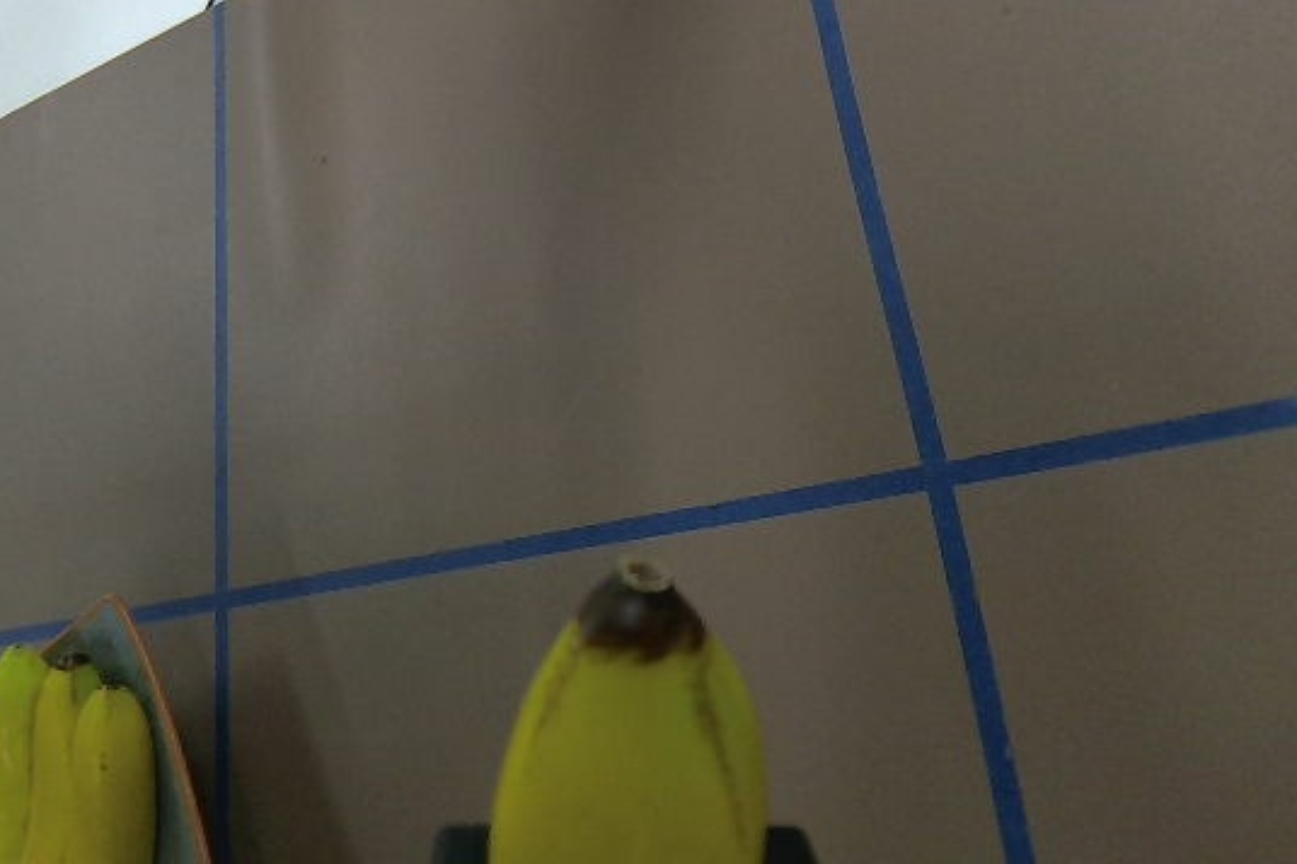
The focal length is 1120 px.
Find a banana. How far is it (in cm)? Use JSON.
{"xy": [632, 765], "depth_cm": 12.9}
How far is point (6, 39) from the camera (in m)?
1.125
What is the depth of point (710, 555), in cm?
48.9
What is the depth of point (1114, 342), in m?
0.424
